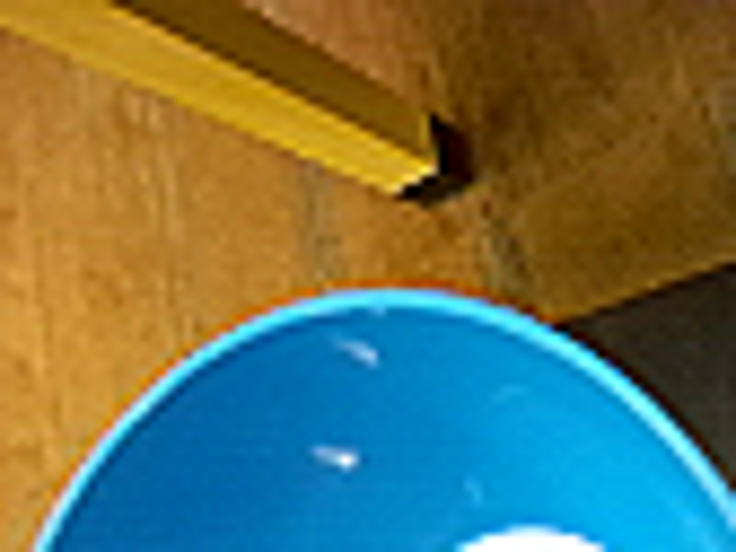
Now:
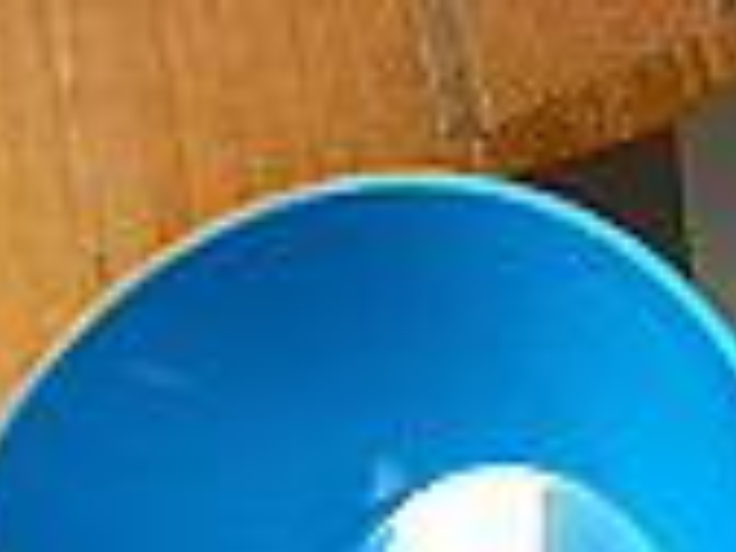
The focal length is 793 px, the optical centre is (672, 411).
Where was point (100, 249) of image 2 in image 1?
hidden
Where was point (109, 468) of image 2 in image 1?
out of view
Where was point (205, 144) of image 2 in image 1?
hidden
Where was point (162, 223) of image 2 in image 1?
hidden
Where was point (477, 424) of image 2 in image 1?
out of view
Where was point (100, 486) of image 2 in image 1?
out of view
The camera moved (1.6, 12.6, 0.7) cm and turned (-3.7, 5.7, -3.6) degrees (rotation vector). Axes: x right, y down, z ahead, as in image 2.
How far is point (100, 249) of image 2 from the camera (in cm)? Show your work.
Match in image 1: hidden, so can't triangulate
Depth ≈ 106.1 cm
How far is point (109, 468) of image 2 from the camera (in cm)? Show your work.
Match in image 1: out of view, so can't triangulate
Depth ≈ 15.5 cm
